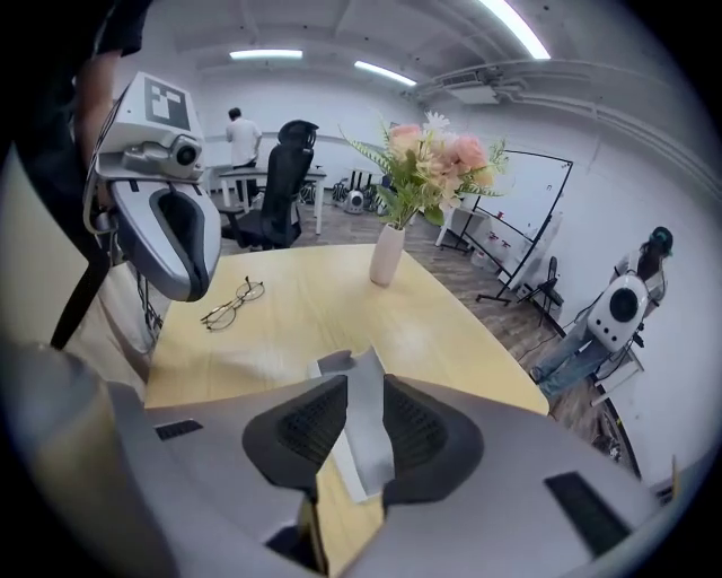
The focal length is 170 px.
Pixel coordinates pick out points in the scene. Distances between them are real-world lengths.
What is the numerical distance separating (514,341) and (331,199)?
4204mm

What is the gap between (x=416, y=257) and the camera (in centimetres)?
228.0

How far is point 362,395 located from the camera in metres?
0.191

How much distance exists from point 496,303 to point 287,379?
7.916ft

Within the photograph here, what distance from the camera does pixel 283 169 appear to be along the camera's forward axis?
817 millimetres

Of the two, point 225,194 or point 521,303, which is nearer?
point 225,194

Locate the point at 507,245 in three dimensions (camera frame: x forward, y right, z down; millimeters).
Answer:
(2223, 2252, -738)

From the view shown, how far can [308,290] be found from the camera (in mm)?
327

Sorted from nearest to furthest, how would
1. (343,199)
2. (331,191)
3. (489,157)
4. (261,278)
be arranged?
(489,157)
(261,278)
(343,199)
(331,191)

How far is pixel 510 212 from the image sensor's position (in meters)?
1.544

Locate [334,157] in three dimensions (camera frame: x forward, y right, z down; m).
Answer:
(3.479, -0.749, -3.244)

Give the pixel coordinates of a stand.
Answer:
(536,199)

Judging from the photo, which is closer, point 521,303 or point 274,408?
point 274,408

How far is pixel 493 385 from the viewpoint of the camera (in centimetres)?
23.1

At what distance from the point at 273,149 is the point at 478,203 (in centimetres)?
262.3

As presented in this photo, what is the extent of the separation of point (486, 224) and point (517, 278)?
114.6 cm

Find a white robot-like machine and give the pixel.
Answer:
(618, 306)

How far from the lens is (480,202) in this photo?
2.057 m

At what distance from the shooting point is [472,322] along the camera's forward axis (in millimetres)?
342
